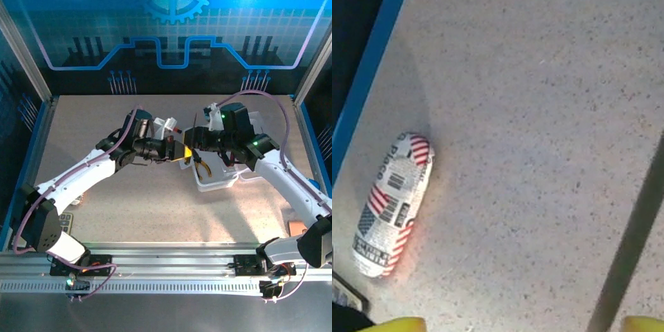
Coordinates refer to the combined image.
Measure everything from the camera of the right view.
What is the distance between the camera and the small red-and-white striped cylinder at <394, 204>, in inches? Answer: 20.9
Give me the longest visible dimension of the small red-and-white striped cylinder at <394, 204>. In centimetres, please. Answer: 16.2
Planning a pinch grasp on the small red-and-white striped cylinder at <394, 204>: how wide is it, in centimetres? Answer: 5.7
